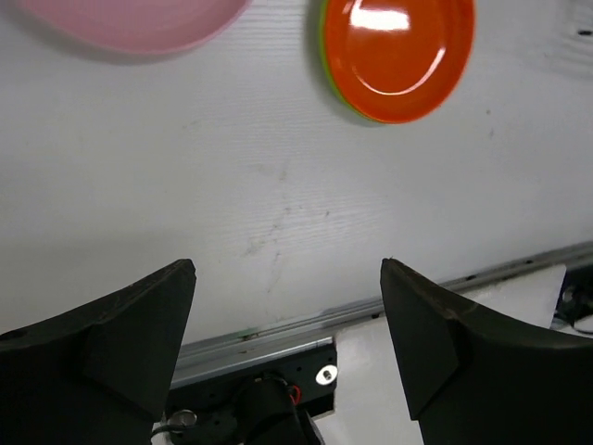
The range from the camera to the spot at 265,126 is 31.8cm.
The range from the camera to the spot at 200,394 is 38.8cm.
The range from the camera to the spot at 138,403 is 10.0cm.
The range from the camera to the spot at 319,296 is 40.5cm.
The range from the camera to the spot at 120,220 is 30.0cm.
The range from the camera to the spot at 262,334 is 39.4cm.
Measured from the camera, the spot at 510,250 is 50.5cm away.
